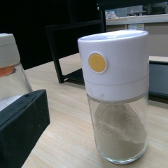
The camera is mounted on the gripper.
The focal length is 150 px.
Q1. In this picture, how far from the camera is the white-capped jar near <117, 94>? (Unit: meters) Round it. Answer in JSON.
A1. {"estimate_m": 0.11}

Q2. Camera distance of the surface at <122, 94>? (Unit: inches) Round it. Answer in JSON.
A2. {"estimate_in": 4}

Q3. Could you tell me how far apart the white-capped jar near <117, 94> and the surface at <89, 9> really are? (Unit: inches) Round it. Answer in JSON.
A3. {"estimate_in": 52}

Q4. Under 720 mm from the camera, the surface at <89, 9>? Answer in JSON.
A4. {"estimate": false}

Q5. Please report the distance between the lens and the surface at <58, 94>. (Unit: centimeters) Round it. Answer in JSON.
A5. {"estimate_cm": 33}

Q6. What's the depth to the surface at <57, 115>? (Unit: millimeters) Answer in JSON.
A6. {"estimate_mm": 256}

